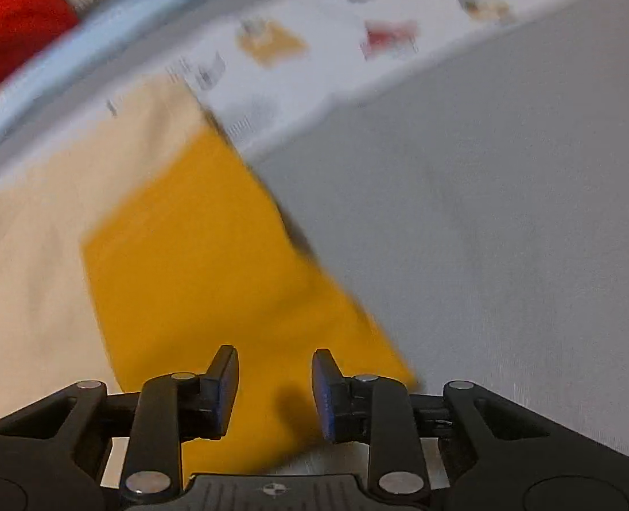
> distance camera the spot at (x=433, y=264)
I'd say 25.0 cm.
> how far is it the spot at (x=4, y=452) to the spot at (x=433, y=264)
It's about 23.4 cm.
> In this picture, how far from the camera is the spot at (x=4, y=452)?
It's roughly 5.2 cm from the lens.
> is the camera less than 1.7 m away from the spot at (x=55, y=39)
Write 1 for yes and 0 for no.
1
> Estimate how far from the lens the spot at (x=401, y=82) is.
About 36.3 cm from the camera.
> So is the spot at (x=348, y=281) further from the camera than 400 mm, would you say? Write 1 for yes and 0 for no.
0
